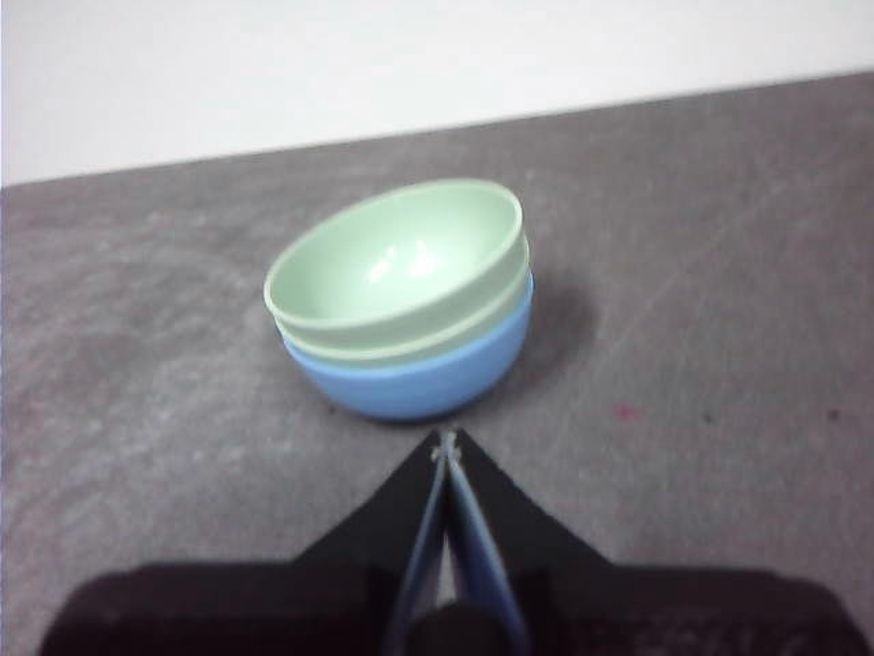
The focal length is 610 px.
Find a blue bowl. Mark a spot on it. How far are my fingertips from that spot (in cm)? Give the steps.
Where the fingertips would meet: at (447, 444), depth ~ 13.4 cm
Blue bowl: at (432, 386), depth ~ 28.5 cm
Ahead = object depth - fingertip depth = 28.5 - 13.4 = 15.1 cm
Right of the fingertips ~ -0.7 cm
Down from the fingertips ~ 0.2 cm
Straight-line distance = sqrt(ahead**2 + right**2 + down**2) = sqrt(15.1**2 + (-0.7)**2 + 0.2**2) = 15.1 cm
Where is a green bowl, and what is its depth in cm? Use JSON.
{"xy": [411, 260], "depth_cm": 39.8}
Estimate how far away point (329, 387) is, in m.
0.30
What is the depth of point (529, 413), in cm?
31.8
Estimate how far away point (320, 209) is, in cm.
61.1
